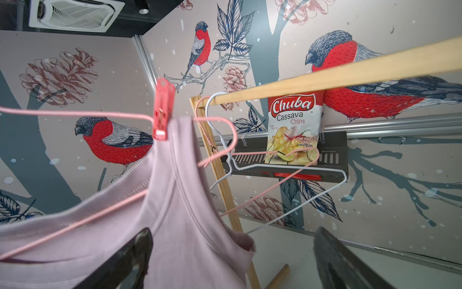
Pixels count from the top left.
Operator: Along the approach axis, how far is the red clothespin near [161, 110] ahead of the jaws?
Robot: 0.098 metres
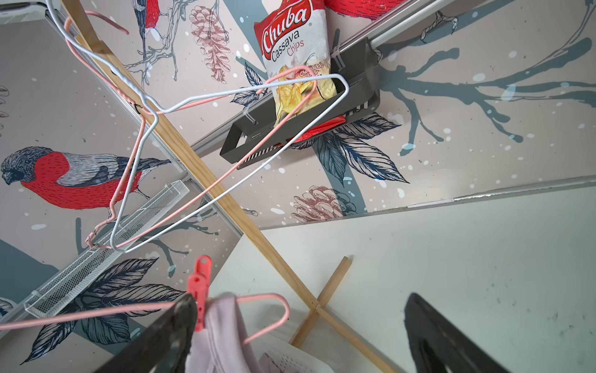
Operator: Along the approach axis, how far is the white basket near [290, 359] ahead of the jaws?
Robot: 0.131 metres
